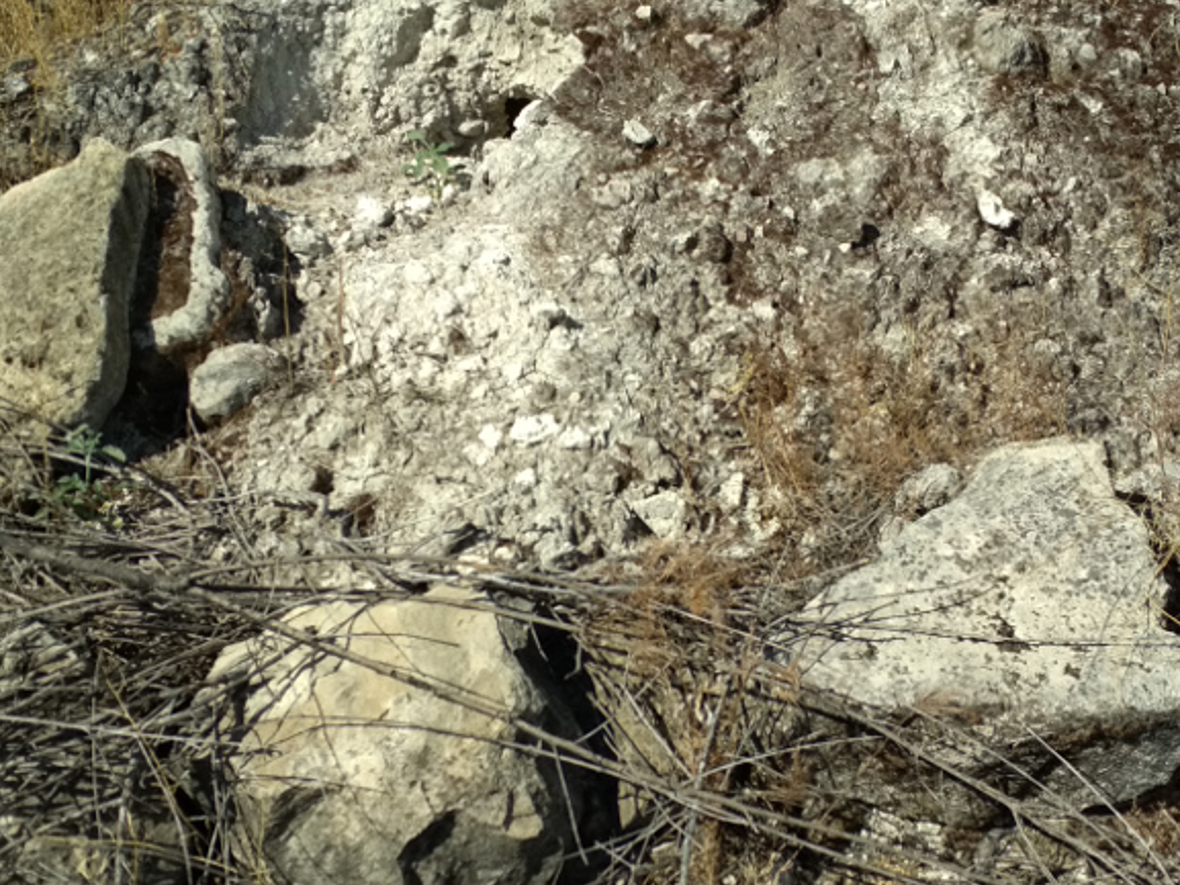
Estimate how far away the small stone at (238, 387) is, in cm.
340.6
